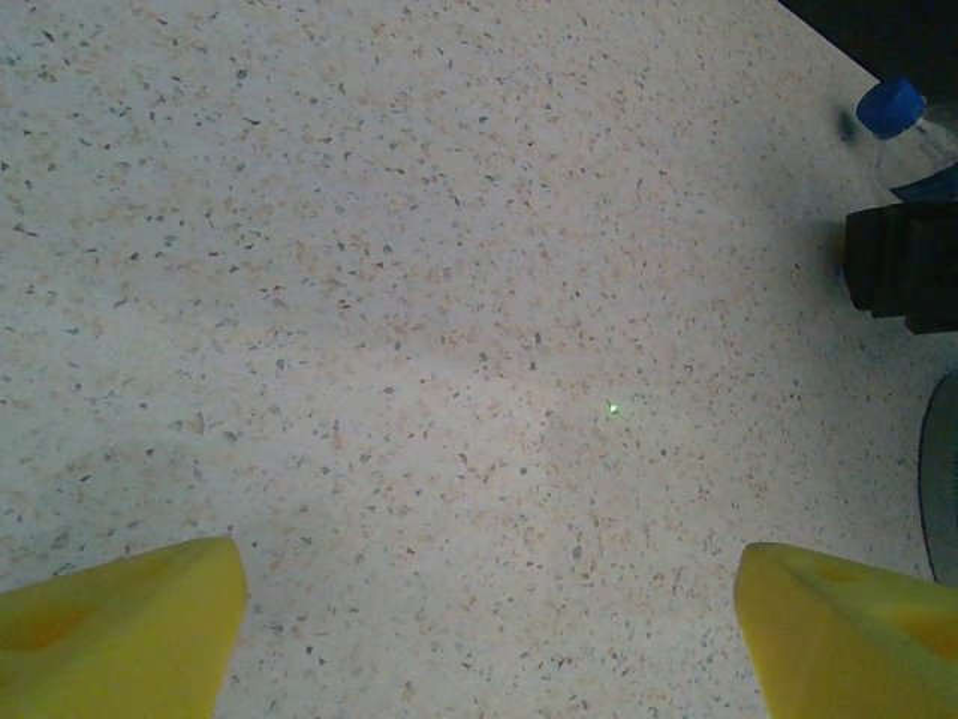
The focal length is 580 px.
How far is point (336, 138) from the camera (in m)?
0.202
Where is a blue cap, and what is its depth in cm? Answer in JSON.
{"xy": [892, 107], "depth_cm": 35.2}
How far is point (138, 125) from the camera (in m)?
0.171
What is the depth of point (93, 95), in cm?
16.7
